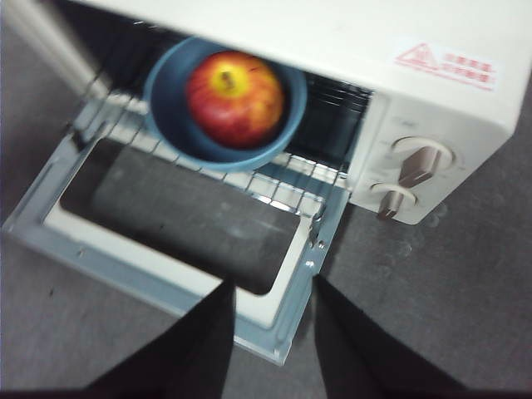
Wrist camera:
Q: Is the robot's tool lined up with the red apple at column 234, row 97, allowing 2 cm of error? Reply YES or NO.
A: NO.
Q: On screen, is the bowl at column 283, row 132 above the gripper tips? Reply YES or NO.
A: YES.
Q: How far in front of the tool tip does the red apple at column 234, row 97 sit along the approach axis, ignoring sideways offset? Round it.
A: 7 in.
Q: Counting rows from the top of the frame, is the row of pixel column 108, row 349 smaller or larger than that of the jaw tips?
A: Larger.
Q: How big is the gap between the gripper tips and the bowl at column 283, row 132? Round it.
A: 7 in.
